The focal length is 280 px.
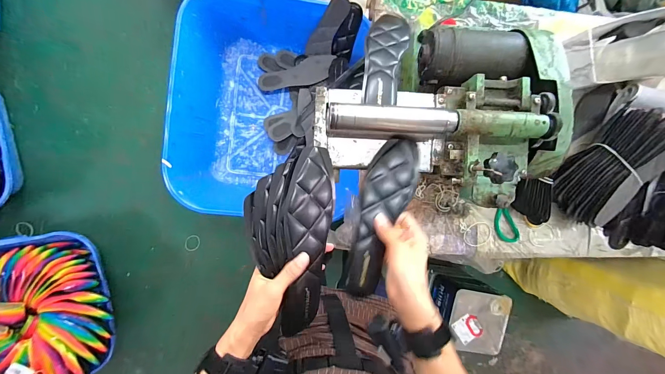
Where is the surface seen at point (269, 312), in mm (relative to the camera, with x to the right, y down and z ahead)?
(-75, 149, 334)

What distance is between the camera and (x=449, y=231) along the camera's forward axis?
0.671m

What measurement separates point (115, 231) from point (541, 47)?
1629 mm

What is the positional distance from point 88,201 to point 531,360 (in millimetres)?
2289

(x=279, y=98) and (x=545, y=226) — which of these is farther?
(x=279, y=98)

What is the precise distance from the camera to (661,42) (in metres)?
0.537

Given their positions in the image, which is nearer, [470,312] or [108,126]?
[470,312]

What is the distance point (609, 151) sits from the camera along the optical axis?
62.2cm

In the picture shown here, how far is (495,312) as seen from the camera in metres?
1.079

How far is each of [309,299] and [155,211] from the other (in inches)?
46.17

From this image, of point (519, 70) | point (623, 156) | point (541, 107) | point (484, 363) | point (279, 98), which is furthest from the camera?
point (484, 363)

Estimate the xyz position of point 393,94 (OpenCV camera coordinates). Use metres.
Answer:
(0.094, -0.143, 0.436)

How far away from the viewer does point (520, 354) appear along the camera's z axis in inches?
57.17

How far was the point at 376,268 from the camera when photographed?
412 millimetres

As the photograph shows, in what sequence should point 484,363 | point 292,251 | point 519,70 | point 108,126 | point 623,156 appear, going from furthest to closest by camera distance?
1. point 484,363
2. point 108,126
3. point 623,156
4. point 519,70
5. point 292,251

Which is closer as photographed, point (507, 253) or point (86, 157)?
point (507, 253)

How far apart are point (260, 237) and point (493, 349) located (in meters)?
1.177

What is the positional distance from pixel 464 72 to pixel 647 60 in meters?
0.442

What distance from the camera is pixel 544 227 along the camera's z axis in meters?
0.703

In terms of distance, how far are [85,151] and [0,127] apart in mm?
251

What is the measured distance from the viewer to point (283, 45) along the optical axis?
888mm

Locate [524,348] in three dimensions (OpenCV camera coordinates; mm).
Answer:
(983, 829, 1439)

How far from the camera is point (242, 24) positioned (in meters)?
0.817
